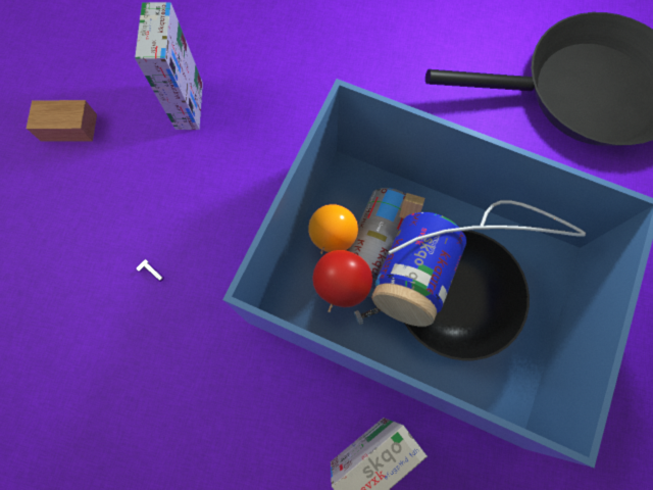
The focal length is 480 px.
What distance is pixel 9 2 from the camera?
836 mm

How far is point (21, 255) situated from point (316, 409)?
1.574 feet

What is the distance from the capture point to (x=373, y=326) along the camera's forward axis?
0.666m

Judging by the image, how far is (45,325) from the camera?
0.670 metres

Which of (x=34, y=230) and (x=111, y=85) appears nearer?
(x=34, y=230)

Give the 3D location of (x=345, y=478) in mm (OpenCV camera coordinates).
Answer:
(18, 220, 453)

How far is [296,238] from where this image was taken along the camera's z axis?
2.311 feet

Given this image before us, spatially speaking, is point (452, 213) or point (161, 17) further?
point (452, 213)

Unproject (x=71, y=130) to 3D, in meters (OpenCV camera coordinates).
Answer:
(-0.382, -0.172, 0.723)

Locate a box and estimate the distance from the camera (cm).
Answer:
[377,458], 45.8 cm

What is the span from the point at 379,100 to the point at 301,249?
238mm

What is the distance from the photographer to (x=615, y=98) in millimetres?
773

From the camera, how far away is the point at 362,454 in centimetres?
48.5

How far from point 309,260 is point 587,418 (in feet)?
1.268

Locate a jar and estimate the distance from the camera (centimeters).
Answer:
(419, 270), 53.9 centimeters

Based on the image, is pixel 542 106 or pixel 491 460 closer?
pixel 491 460

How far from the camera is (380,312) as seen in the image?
67.2 centimetres

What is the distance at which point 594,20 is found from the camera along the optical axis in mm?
781

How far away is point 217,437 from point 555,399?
0.425 m
